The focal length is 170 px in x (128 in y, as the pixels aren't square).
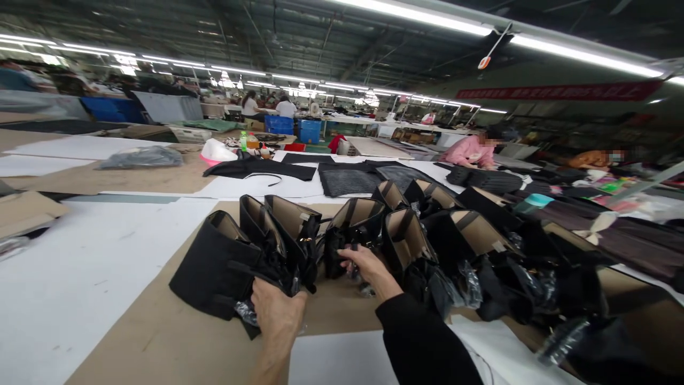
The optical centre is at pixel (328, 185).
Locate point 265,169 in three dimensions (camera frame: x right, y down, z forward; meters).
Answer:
(-0.426, -0.146, 1.116)

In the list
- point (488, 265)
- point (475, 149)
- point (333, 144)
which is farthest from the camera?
point (333, 144)

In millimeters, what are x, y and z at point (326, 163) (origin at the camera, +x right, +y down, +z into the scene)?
(-16, -244, 1344)

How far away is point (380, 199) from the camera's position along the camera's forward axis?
59.2 cm

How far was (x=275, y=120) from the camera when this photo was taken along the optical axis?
368.4 centimetres

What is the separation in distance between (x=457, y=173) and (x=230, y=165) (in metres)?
1.637

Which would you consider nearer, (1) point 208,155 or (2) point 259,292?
(2) point 259,292

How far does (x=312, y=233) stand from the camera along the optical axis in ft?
1.370

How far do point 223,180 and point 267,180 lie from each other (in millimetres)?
239

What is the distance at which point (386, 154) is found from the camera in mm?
1832

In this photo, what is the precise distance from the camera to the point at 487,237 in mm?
516

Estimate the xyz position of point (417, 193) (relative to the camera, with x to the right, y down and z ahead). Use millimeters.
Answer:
(375, 42, 696)

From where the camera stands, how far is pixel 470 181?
48.12 inches

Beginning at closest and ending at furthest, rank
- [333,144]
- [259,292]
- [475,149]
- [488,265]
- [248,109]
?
[259,292]
[488,265]
[475,149]
[333,144]
[248,109]

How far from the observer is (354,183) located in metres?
1.052

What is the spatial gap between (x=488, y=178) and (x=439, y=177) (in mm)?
361

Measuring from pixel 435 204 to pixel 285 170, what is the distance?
893 mm

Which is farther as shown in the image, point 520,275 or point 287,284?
point 520,275

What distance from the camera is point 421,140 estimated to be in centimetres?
727.5

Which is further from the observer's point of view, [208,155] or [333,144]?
[333,144]

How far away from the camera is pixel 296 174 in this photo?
109.8 cm

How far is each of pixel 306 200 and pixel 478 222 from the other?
67.8cm

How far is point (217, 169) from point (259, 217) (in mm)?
708
